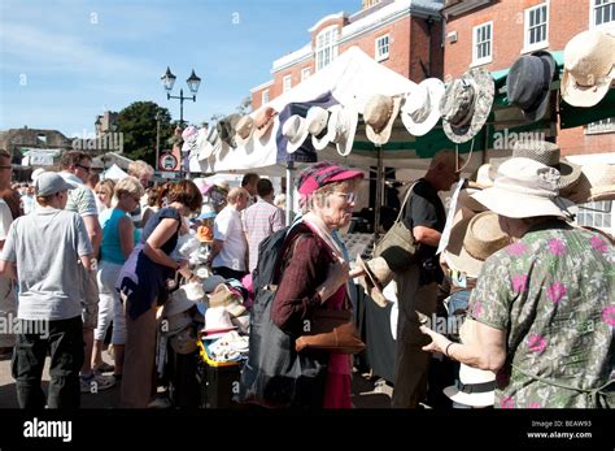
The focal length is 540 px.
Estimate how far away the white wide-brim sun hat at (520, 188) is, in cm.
189.7
